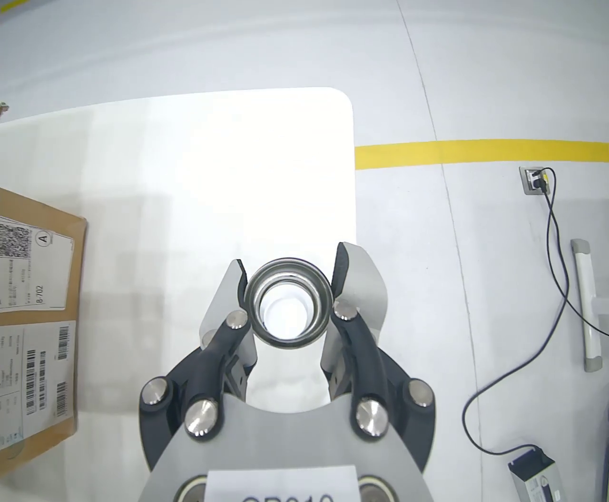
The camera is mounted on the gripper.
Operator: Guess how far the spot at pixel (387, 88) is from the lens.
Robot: Around 95.3cm
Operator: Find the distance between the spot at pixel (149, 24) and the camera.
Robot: Around 106.2cm
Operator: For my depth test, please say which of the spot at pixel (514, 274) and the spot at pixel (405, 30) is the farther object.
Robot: The spot at pixel (405, 30)
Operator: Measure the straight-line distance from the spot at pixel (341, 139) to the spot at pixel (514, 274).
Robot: Around 94.9cm
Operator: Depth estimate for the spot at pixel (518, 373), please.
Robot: Around 70.8cm
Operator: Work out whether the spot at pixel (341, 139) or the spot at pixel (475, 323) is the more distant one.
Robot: The spot at pixel (475, 323)
